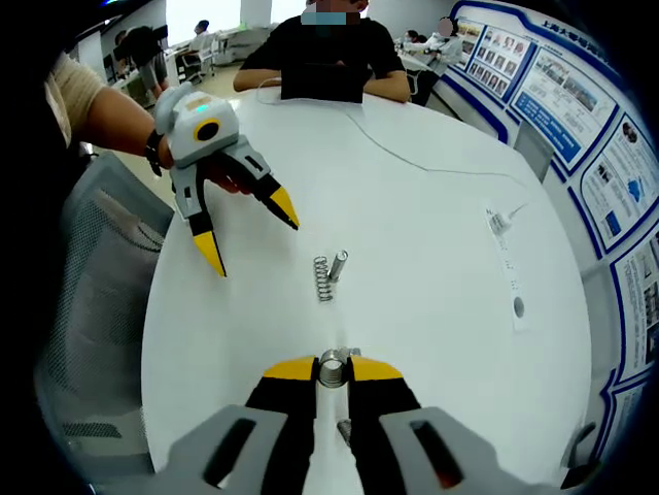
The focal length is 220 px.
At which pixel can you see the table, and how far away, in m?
(324, 155), 0.362 m

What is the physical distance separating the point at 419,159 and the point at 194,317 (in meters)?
0.485

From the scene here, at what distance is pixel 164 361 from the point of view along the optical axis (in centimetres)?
17.6

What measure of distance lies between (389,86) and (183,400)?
2.817ft

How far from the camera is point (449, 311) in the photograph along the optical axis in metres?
0.261

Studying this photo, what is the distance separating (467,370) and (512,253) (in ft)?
0.886

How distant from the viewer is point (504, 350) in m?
0.243

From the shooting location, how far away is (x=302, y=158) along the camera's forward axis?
1.146 feet

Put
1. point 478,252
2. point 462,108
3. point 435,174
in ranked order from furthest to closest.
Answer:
point 462,108
point 435,174
point 478,252

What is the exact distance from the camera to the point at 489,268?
0.308 m

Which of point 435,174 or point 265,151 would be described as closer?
point 265,151

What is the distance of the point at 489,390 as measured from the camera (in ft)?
0.696

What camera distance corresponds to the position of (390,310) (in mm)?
251

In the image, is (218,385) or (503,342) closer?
(218,385)

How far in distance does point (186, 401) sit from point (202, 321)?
103 mm

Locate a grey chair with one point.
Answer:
[92, 309]

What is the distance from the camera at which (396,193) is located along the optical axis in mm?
343

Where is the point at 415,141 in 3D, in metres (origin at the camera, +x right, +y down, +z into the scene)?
(0.194, -0.269, 0.442)

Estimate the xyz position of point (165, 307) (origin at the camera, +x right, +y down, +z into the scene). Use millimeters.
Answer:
(-210, 66, 205)
